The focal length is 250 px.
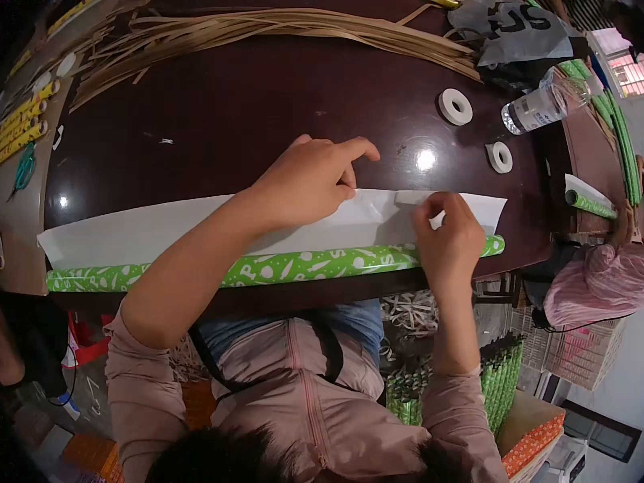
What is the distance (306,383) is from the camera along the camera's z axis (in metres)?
0.259

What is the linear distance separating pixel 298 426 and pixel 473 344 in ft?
0.824

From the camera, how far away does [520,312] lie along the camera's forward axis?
1160 millimetres

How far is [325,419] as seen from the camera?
215 mm

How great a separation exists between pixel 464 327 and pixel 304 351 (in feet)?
0.735

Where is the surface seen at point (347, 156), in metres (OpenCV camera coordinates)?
(0.021, -0.074, 0.206)

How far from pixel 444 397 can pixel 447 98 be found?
44.7 cm

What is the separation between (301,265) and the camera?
9.77 inches

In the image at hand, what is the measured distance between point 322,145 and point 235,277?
0.153 meters

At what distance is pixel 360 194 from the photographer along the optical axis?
10.82 inches

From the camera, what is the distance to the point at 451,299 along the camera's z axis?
0.242 meters

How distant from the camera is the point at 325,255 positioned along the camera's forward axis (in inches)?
10.06

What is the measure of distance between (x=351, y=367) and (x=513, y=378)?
0.885m

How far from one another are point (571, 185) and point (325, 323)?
1.691 ft

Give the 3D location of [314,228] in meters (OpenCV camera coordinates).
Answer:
(-0.008, -0.014, 0.278)

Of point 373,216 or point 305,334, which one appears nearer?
point 373,216

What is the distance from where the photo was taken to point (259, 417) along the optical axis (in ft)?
0.654

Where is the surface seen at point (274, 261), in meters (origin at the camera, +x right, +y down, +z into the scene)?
(-0.048, 0.020, 0.246)

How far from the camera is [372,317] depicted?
0.493 metres
